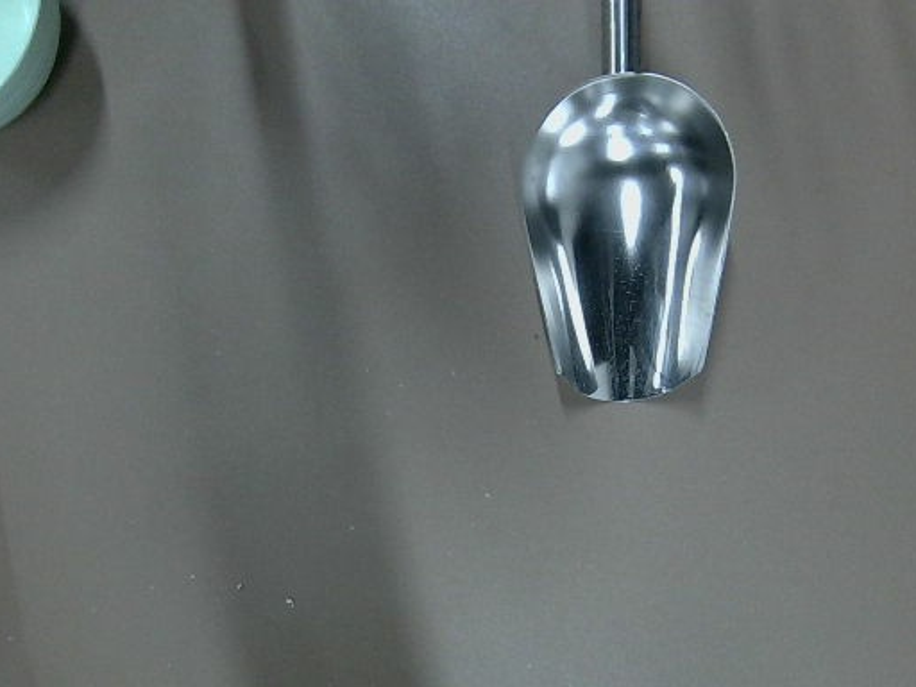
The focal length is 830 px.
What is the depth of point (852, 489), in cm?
40.4
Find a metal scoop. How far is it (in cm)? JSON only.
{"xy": [630, 165], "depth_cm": 38.0}
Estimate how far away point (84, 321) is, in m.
0.429
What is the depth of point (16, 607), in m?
0.426
